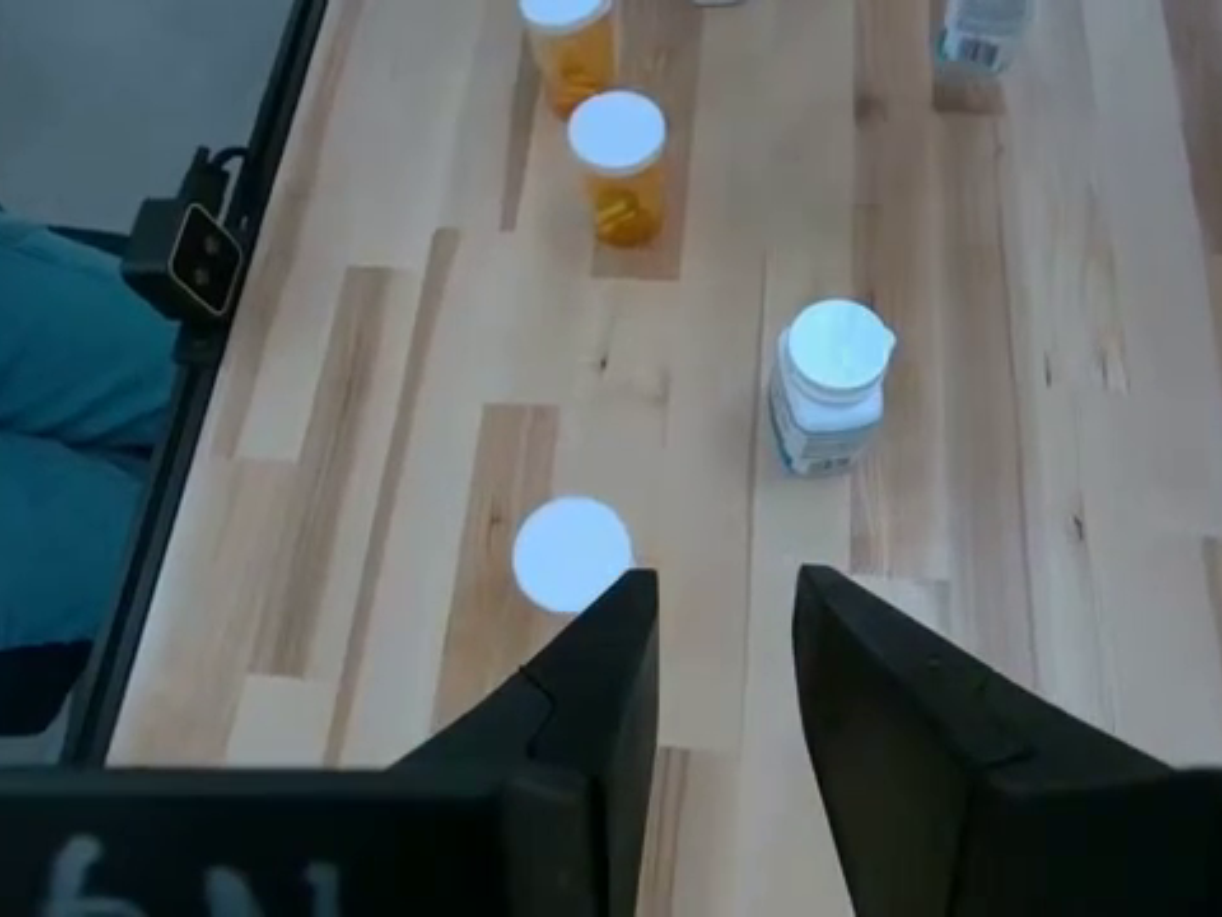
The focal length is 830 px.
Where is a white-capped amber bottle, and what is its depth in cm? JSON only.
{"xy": [619, 126], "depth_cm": 38.2}
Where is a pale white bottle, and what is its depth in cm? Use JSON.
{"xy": [833, 347], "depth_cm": 31.7}
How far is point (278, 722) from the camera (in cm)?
36.2
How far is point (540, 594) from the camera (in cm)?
30.7
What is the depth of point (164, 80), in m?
1.45
